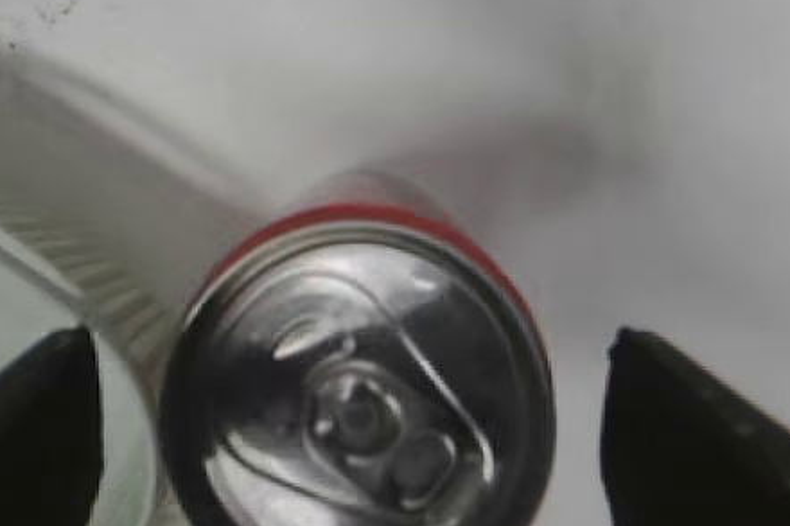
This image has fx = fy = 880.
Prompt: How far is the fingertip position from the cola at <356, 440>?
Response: About 12 mm from the cola at <356, 440>.

